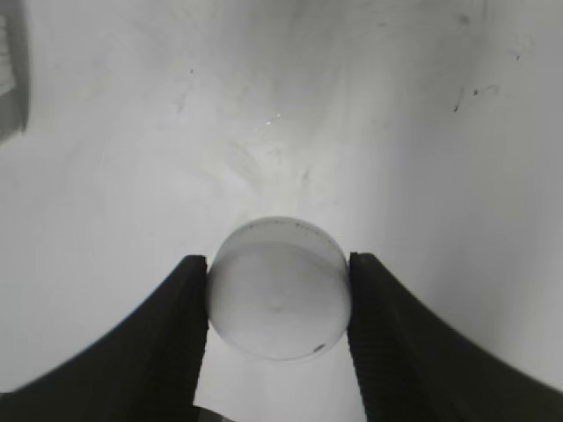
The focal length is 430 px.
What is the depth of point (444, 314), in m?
0.234
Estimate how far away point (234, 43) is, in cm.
17.8
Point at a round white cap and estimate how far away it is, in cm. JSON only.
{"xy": [279, 300], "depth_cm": 11.1}
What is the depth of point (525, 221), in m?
0.208
